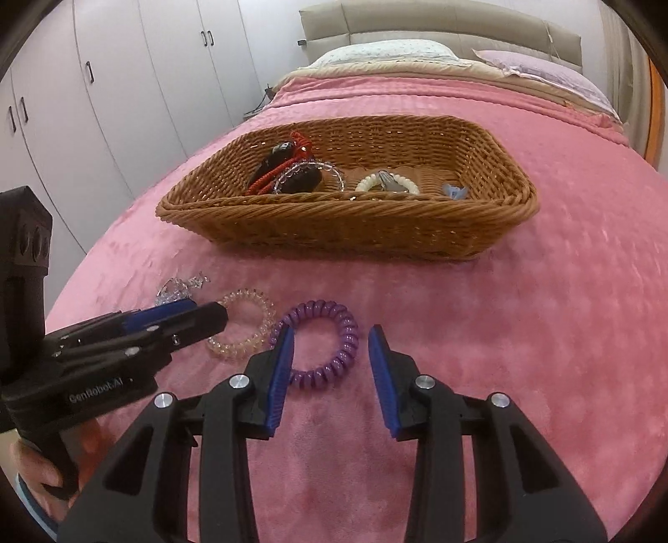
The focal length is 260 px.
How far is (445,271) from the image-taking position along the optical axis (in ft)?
0.528

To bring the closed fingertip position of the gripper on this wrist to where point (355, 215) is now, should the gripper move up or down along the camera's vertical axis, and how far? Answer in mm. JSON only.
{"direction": "up", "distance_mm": 65}

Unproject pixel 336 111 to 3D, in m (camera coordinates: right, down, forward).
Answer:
(0.009, -0.405, 0.561)

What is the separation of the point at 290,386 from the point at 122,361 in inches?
3.38

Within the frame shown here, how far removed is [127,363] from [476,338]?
0.548ft

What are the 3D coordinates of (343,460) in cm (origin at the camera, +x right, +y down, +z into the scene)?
(0.5, 8.7, 9.6)

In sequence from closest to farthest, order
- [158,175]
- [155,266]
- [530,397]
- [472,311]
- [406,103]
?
1. [530,397]
2. [472,311]
3. [155,266]
4. [406,103]
5. [158,175]

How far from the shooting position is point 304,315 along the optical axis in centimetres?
15.1

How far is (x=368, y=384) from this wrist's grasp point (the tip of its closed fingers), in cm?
2.8

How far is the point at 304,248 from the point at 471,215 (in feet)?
0.411

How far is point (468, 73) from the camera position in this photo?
0.678 meters

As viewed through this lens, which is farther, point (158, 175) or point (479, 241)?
point (158, 175)

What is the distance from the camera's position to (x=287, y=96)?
2.824 feet

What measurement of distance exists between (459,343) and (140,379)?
154mm

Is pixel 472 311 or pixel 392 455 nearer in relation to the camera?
pixel 392 455

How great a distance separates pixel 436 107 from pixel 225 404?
693 mm

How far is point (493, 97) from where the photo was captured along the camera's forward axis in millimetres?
602

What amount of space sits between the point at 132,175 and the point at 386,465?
4.329ft

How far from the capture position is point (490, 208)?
10.8 cm

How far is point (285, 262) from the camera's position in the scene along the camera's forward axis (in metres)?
0.193

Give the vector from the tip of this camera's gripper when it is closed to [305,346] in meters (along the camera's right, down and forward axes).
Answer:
(-0.017, 0.006, 0.012)

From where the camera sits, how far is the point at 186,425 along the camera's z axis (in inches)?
2.40

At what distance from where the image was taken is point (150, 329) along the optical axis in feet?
0.326

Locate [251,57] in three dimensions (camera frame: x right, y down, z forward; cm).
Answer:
(-61.7, -163.1, 137.7)

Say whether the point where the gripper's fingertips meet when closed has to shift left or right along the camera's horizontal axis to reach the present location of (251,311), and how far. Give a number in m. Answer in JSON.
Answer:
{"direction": "left", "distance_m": 0.055}

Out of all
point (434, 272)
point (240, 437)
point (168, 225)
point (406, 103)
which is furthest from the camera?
point (406, 103)

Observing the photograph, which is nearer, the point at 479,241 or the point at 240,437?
the point at 240,437
